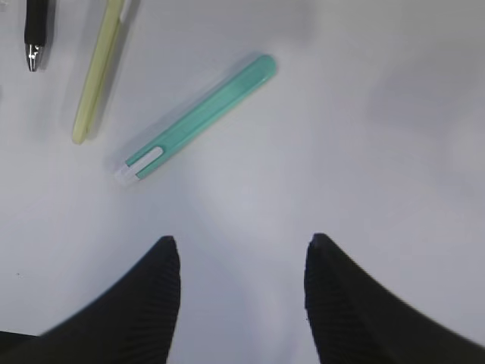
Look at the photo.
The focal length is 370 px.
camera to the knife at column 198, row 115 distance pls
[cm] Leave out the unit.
24.3
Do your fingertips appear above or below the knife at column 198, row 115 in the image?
below
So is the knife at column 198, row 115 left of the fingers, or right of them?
left
